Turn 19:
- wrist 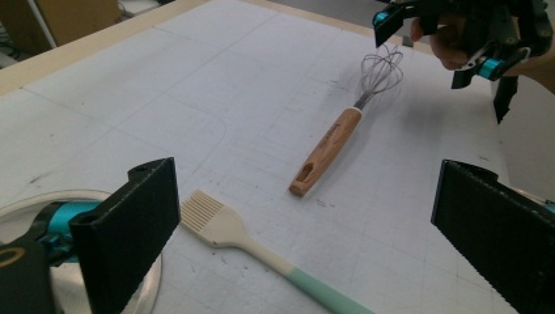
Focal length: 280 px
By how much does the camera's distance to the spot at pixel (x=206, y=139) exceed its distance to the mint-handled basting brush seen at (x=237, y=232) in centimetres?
7.4
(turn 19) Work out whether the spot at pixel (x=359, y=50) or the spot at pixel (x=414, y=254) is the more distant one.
spot at pixel (x=359, y=50)
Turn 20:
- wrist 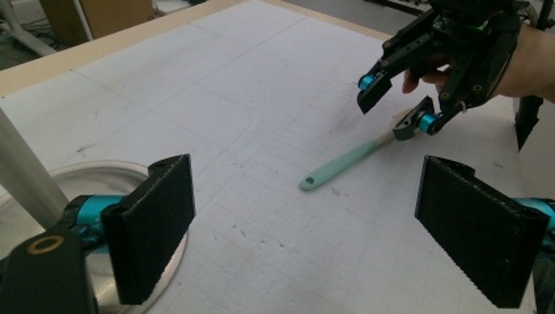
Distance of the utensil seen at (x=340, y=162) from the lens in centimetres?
28.0
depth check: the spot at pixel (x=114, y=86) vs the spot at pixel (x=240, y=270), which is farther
spot at pixel (x=114, y=86)
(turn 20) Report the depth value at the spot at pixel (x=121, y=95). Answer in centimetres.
31.5
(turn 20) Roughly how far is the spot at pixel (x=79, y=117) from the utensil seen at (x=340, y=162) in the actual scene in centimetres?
26.6
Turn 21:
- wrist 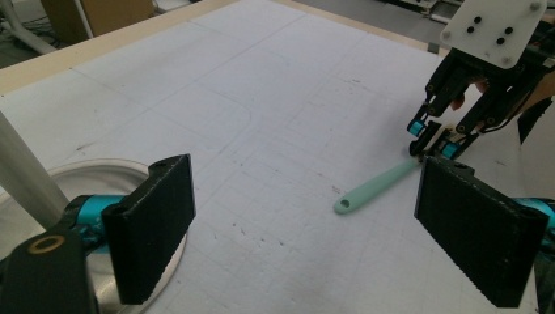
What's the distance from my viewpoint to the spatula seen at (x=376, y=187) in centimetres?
26.1
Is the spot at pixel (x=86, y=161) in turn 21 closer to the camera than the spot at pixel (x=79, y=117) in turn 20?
Yes.
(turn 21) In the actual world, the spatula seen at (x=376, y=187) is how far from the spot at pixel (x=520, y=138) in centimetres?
25.1
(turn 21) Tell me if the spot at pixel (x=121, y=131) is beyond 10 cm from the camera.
Yes.
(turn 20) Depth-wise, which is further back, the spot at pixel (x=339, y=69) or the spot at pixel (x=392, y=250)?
spot at pixel (x=339, y=69)
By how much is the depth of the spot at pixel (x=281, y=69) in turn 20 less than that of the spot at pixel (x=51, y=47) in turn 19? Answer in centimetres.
90.7
